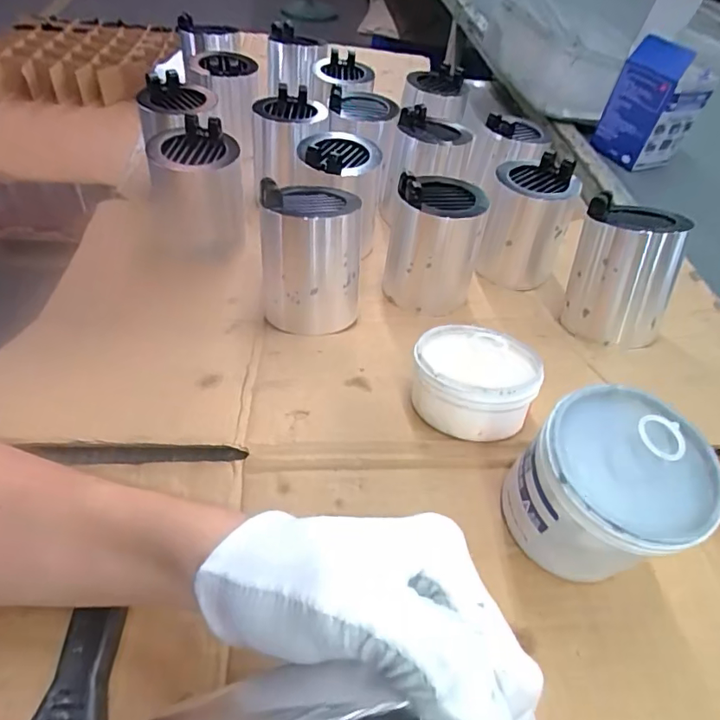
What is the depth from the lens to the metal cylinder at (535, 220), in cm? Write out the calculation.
Opposite edges: (549, 151), (500, 286)
Real span parallel to the image plane ~ 15.7 cm
Span in pixels = sqrt((549 - 500)**2 + (286 - 151)**2) = 144 px
Focal length ~ 510 px
Distance = focal length * real span / span in pixels = 510 * 15.7 / 144 = 55.6 cm
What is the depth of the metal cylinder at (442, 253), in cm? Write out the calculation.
Opposite edges: (446, 177), (423, 313)
Real span parallel to the image plane ~ 13.5 cm
Span in pixels = sqrt((446 - 423)**2 + (313 - 177)**2) = 138 px
Distance = focal length * real span / span in pixels = 510 * 13.5 / 138 = 49.9 cm
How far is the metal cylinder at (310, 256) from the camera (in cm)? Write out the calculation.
Opposite edges: (309, 185), (309, 335)
Real span parallel to the image plane ~ 13.7 cm
Span in pixels = 335 - 185 = 150 px
Distance = focal length * real span / span in pixels = 510 * 13.7 / 150 = 46.6 cm
